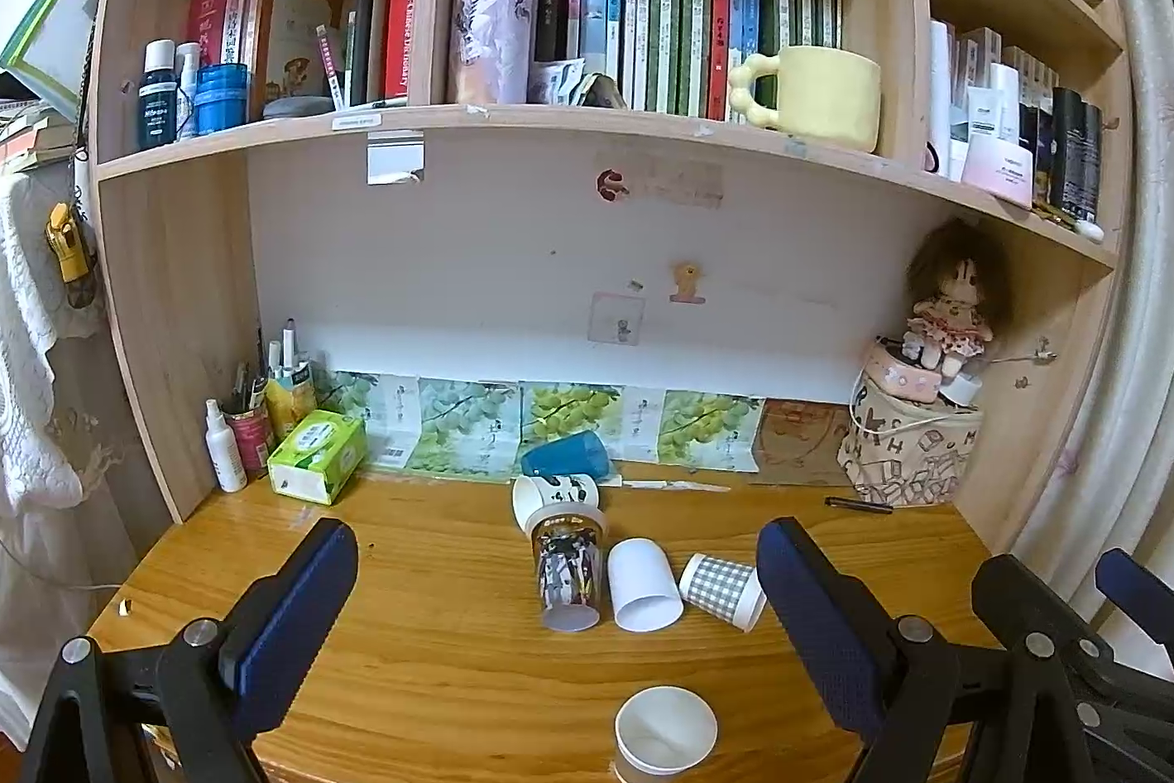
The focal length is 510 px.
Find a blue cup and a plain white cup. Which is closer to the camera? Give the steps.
Blue cup: at (580, 453), depth ≈ 64.2 cm
Plain white cup: at (644, 594), depth ≈ 43.0 cm
Compare the depths: 43.0 < 64.2
Answer: plain white cup
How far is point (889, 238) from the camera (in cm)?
59.6
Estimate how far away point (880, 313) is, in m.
0.643
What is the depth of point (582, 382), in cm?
71.7
